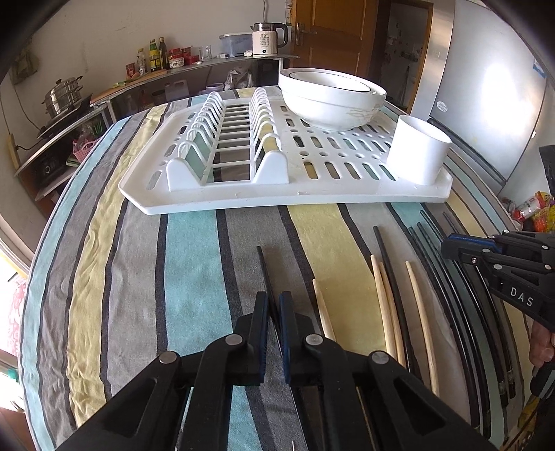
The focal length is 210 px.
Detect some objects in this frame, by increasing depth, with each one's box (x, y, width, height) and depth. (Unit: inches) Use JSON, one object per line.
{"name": "wooden chopstick", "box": [405, 261, 34, 136], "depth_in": 4.2}
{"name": "wooden chopstick", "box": [371, 255, 28, 105], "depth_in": 4.3}
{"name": "wooden chopstick", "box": [379, 262, 28, 106], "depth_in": 4.4}
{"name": "wooden chopstick", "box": [313, 279, 23, 62], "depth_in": 4.6}
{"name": "white cup", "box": [387, 115, 65, 70], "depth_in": 6.7}
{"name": "white bowl", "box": [279, 68, 107, 63], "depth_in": 7.9}
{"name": "white plastic dish rack", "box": [119, 88, 333, 127], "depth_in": 8.7}
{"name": "clear plastic container", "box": [165, 79, 24, 23], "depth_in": 39.9}

